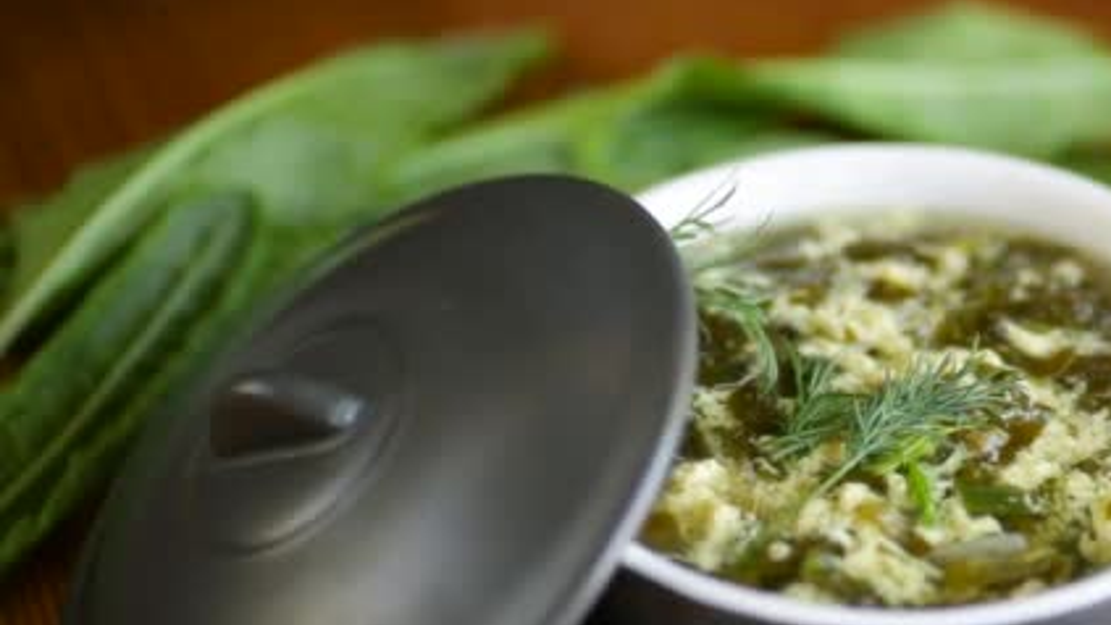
Q: Teleop here, how wide is the dill sprig @ (894, 416) so I can set the jaws? I need it in cm. Format: JSON
A: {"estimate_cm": 2.9}
